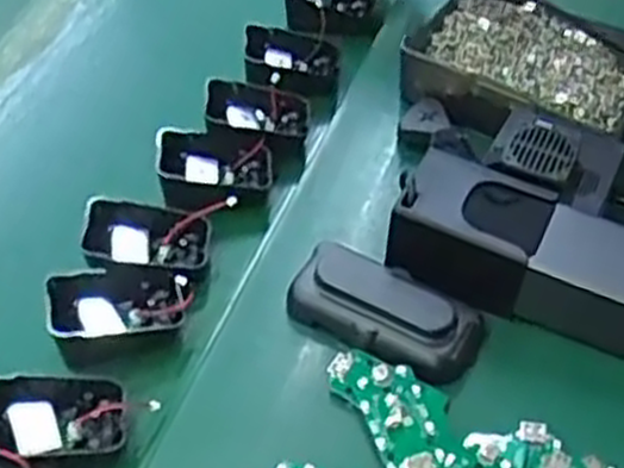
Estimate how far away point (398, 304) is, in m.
0.501
